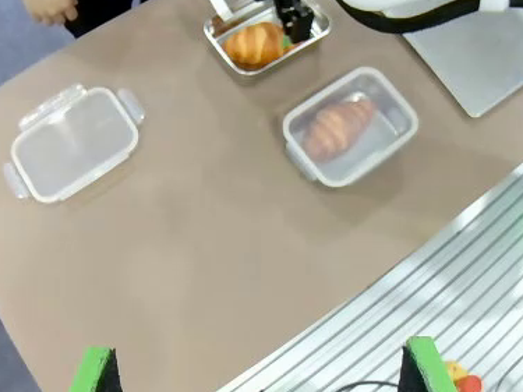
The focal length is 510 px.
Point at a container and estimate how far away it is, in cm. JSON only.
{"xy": [392, 127], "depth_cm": 78.1}
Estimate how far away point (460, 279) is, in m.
0.877
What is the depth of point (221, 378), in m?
0.677
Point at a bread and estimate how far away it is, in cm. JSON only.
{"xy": [336, 127], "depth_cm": 73.5}
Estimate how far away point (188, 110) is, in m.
0.767
